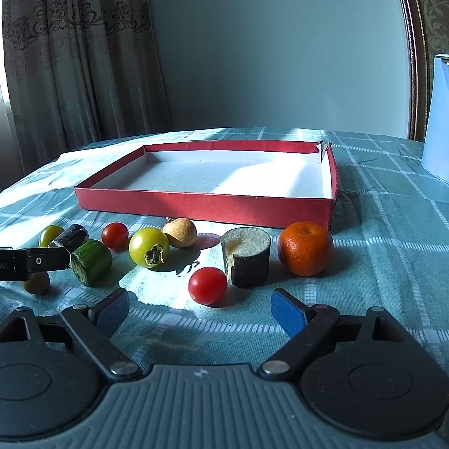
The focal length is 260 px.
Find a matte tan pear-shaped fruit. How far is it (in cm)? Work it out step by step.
Pixel: (180, 232)
Edges: (177, 218), (181, 248)
Size in pixels = √((181 - 177)² + (248 - 218)²) = 30 px
True size ≈ 2.6 cm
Distance from the camera = focal length × true size / size in pixels = 260 × 2.6 / 30 = 22.5 cm
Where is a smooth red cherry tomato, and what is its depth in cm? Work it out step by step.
Pixel: (114, 235)
Edges: (114, 222), (116, 252)
Size in pixels = √((116 - 114)² + (252 - 222)²) = 30 px
True size ≈ 2.9 cm
Distance from the camera = focal length × true size / size in pixels = 260 × 2.9 / 30 = 25.1 cm
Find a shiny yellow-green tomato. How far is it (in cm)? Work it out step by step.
Pixel: (149, 247)
Edges: (145, 268), (152, 227)
Size in pixels = √((152 - 145)² + (268 - 227)²) = 42 px
True size ≈ 3.4 cm
Distance from the camera = focal length × true size / size in pixels = 260 × 3.4 / 42 = 21.0 cm
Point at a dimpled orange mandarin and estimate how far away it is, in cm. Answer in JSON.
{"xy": [305, 248], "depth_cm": 17.0}
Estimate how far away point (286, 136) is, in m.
0.536
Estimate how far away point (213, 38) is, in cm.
98.8
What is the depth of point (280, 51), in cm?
87.4
